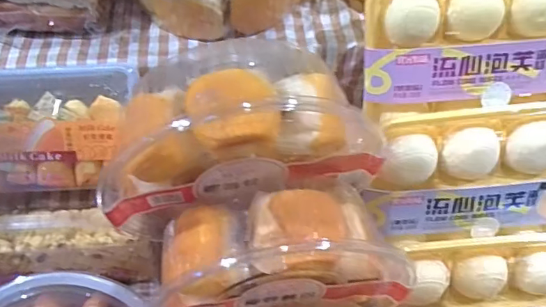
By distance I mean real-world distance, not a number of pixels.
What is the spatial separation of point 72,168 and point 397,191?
32.1cm

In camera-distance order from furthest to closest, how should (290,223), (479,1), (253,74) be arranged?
(479,1) → (290,223) → (253,74)

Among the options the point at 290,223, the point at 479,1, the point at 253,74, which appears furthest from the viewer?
the point at 479,1

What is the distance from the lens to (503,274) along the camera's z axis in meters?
0.524

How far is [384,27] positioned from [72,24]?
1.071 feet

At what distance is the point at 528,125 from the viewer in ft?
1.631

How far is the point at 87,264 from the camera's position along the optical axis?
51.0 centimetres

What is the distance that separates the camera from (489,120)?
0.505 m

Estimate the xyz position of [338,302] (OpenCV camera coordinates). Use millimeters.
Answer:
(60, 139, 476)

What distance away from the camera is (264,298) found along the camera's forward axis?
1.462ft

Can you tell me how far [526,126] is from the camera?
19.61 inches

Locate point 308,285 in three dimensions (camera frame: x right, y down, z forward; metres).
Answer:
(0.031, 0.116, 0.447)

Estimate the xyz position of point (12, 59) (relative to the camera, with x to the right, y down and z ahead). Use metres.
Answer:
(-0.274, -0.099, 0.497)

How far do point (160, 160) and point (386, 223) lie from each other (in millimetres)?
251

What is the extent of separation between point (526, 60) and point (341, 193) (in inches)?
9.06

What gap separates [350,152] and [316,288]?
0.131 m

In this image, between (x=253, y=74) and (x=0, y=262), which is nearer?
(x=253, y=74)

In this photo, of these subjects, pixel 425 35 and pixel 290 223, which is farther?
pixel 425 35

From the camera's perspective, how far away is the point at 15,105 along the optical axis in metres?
0.466

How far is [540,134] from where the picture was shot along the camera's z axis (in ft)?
1.626

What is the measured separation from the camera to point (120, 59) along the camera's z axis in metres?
0.506

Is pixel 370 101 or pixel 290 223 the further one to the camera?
pixel 370 101

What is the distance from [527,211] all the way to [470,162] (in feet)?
0.299
